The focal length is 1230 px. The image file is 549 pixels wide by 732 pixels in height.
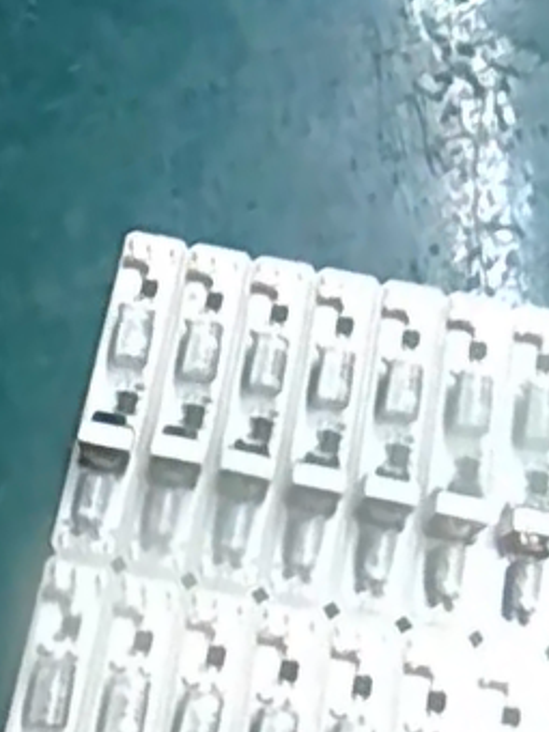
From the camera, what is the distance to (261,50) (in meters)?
0.300

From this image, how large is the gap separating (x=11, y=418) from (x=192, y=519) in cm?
4.6

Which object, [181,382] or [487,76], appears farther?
[487,76]

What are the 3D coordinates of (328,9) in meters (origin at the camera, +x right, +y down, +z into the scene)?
(0.014, -0.089, 0.304)

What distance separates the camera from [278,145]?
29.4 cm

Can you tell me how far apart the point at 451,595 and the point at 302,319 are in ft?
0.221

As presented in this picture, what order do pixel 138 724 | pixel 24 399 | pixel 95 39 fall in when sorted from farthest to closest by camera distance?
pixel 95 39
pixel 24 399
pixel 138 724

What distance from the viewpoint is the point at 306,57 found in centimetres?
30.0

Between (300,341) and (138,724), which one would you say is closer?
(138,724)

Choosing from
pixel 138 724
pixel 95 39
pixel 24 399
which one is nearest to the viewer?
pixel 138 724

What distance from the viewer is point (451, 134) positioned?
29.7 centimetres

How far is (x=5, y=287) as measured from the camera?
0.278 meters

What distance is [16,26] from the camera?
30.1 cm

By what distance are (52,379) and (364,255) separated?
0.252ft

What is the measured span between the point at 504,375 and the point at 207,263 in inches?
2.79

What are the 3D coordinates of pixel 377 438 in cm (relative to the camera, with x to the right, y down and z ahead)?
(2.2, 1.5, 27.3)

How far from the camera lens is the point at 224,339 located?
10.76 inches

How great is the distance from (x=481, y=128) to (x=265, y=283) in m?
0.067

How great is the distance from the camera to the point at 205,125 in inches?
11.57

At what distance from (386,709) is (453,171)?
0.403 feet

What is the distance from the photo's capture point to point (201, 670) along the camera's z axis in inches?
10.01

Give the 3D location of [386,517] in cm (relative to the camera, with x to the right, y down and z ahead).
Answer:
(2.3, 3.1, 26.3)

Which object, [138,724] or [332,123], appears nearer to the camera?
[138,724]
